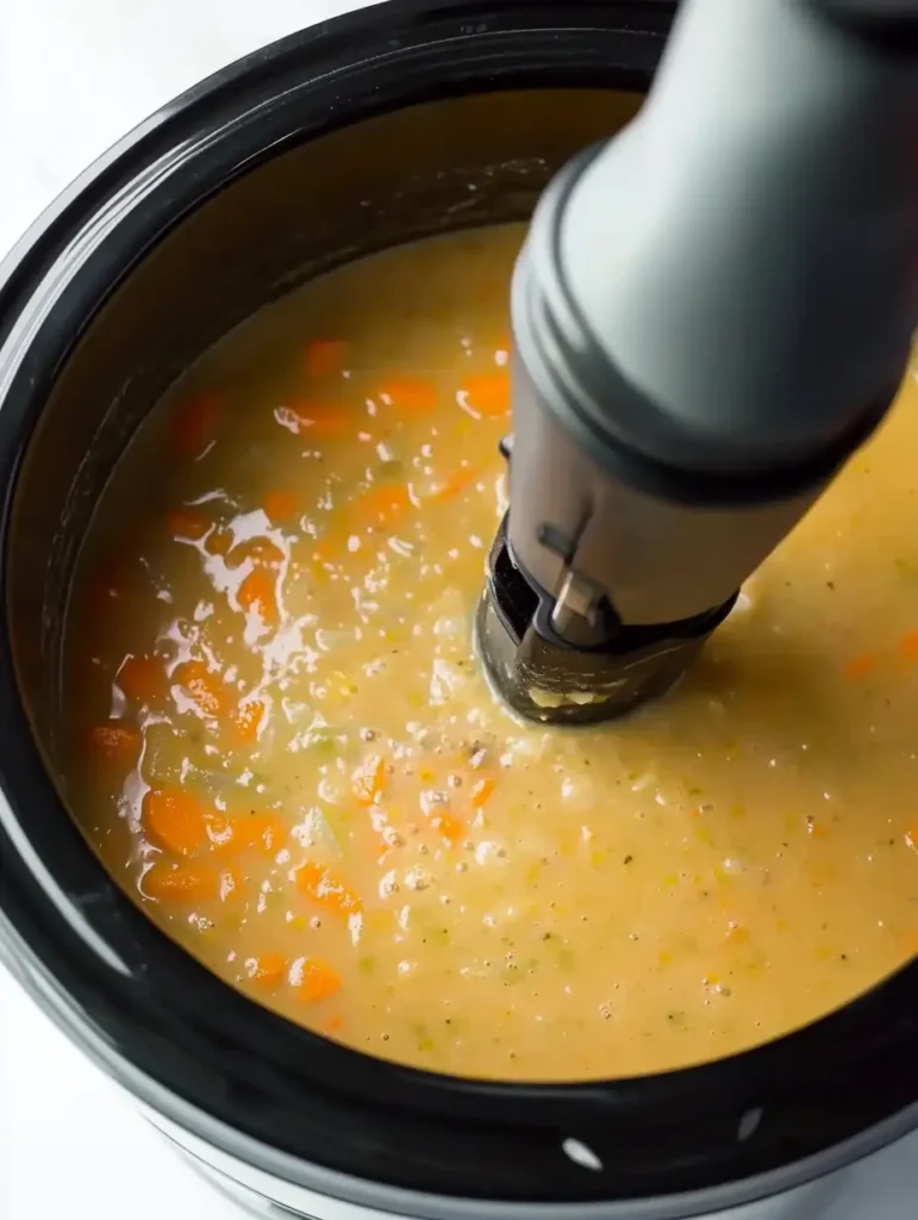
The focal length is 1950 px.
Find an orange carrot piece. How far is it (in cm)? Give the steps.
Location: (182, 882)
Opposite edges: (143, 882), (222, 882)
Size in the image = 222 − 143 = 79 px
Actual size ≈ 2.0 cm
Distance = focal length × actual size ÷ size in the image = 1950 × 2.0 ÷ 79 = 49.4 cm
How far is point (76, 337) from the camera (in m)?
0.470
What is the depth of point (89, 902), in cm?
41.6
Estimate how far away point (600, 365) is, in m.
0.305
